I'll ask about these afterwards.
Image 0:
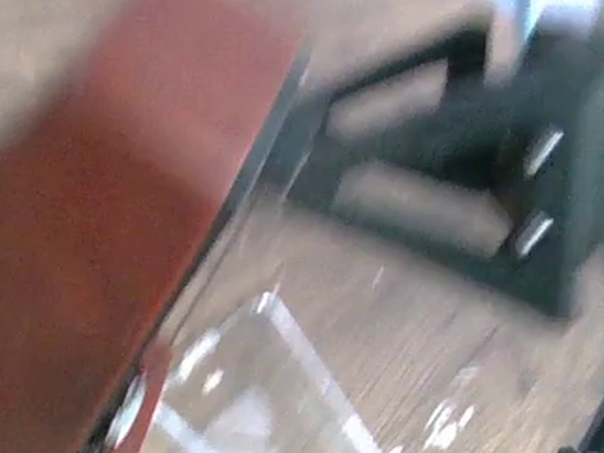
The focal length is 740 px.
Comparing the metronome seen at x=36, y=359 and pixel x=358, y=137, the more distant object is pixel x=358, y=137.
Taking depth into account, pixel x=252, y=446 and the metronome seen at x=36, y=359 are 198 millimeters apart.
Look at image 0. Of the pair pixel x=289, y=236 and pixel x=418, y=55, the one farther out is pixel x=289, y=236.
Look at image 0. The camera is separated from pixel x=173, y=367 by 300 millimeters.
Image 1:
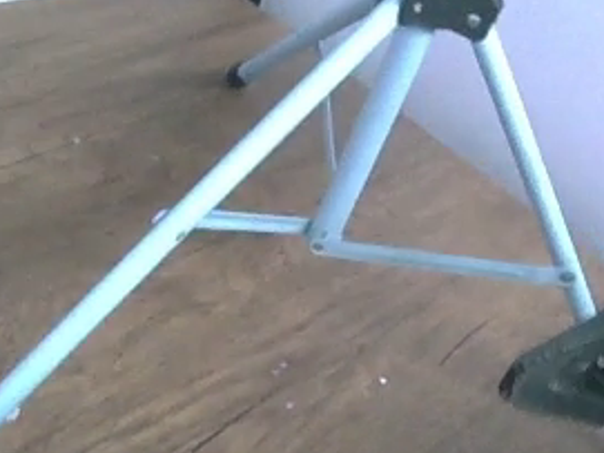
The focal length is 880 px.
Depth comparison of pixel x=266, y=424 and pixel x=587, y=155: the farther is pixel x=587, y=155.
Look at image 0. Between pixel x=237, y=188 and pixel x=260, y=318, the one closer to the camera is pixel x=237, y=188.
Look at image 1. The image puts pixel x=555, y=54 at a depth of 752 millimeters.
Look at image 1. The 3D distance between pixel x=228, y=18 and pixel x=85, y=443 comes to 497 millimeters.
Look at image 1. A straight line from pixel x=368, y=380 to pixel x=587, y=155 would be 346 millimeters long.
